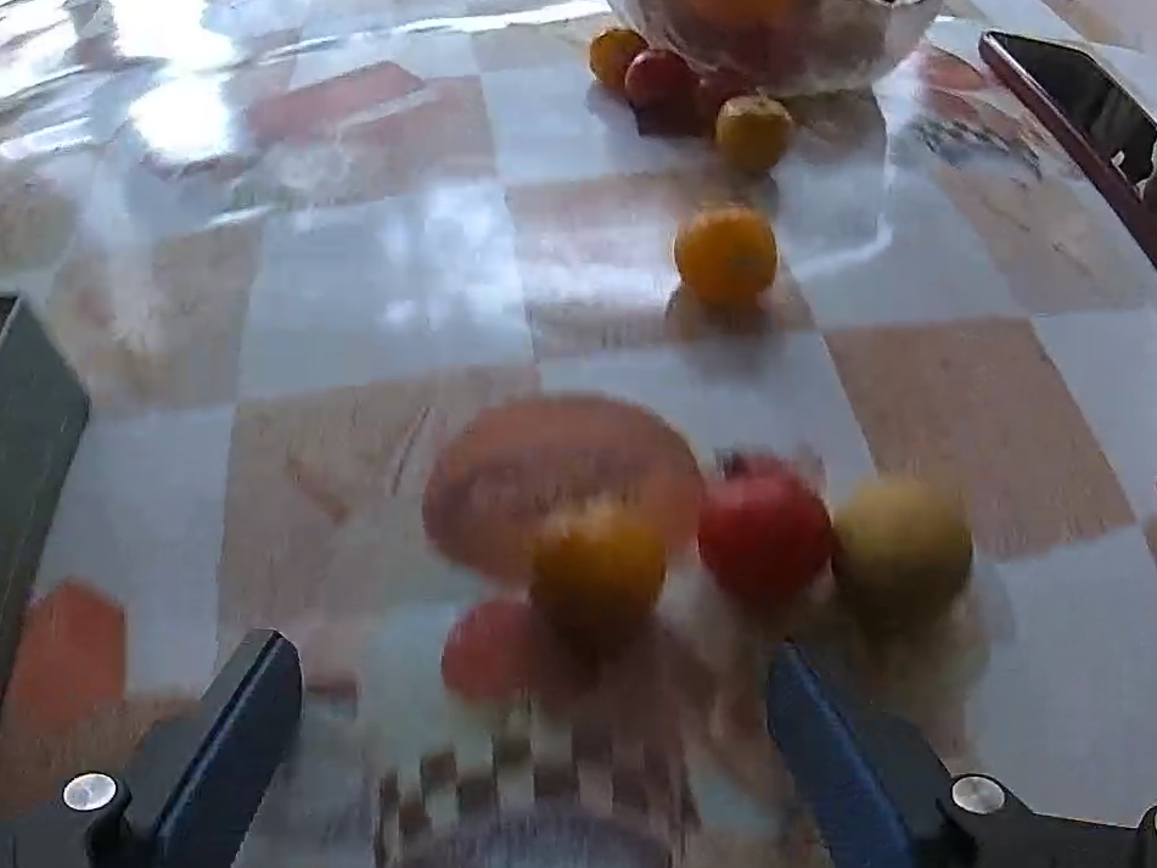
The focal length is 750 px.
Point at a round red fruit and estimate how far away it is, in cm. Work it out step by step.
Location: (763, 528)
Edges: (711, 576), (817, 493)
Apparent size = sqrt((817 - 711)^2 + (576 - 493)^2) = 135 px
True size: about 2.2 cm
Depth = focal length * true size / apparent size = 750 * 2.2 / 135 = 12.2 cm
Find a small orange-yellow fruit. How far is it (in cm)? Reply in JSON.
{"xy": [599, 563], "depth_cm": 11.3}
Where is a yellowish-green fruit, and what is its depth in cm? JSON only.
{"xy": [903, 544], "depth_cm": 11.1}
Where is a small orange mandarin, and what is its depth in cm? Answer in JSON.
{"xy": [724, 255], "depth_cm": 15.2}
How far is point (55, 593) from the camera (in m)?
0.130
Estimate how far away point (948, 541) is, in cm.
11.1
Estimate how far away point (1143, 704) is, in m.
0.109
